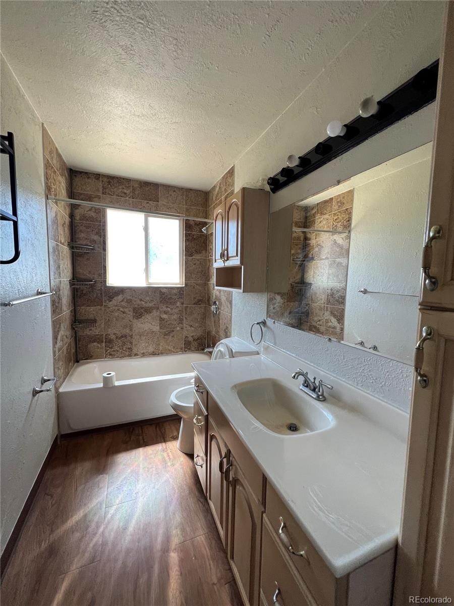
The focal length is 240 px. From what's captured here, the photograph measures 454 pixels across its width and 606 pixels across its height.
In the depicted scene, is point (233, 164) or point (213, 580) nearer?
point (213, 580)

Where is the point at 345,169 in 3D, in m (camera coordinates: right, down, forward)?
(0.56, -0.63, 1.13)

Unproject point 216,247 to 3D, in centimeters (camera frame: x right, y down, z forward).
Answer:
(-9, -50, 213)

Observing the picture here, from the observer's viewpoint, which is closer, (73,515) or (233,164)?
(73,515)

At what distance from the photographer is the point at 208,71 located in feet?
4.23

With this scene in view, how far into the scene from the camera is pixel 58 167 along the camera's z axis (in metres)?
2.17

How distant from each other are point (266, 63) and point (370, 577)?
1990mm

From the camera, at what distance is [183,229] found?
3.06 m

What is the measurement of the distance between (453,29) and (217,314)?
2.56 metres

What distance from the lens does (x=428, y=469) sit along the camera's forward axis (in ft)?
1.64

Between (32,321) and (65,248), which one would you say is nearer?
(32,321)

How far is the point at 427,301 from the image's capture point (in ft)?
1.65

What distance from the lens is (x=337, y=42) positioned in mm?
1106

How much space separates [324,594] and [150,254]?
3.04 metres

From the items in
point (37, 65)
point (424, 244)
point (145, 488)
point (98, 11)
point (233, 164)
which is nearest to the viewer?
point (424, 244)

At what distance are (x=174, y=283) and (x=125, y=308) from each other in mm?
677

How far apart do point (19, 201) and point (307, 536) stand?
6.56 ft

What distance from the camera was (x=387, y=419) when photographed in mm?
940

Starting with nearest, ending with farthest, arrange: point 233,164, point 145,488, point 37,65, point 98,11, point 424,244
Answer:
point 424,244 < point 98,11 < point 37,65 < point 145,488 < point 233,164

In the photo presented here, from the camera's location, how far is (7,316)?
1.25 m

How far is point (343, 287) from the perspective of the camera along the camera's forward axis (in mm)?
1164

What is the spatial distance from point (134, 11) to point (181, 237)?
7.00 feet

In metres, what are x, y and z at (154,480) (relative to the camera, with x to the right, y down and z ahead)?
(-0.52, 1.27, 1.71)
